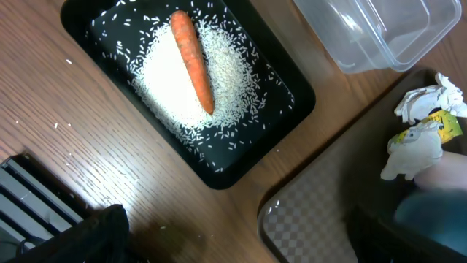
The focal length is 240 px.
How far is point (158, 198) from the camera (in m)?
0.31
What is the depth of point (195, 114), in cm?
31.1
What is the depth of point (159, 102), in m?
0.30
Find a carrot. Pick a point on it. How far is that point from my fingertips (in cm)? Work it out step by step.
Where the fingertips would meet: pixel (233, 216), depth: about 9.5 cm
Carrot: pixel (193, 59), depth: about 29.0 cm
Ahead = object depth - fingertip depth = 29.0 - 9.5 = 19.5 cm
Right of the fingertips: about -5.1 cm
Down from the fingertips: about -12.2 cm
Straight-line distance = sqrt(ahead^2 + right^2 + down^2) = sqrt(19.5^2 + (-5.1)^2 + (-12.2)^2) = 23.6 cm
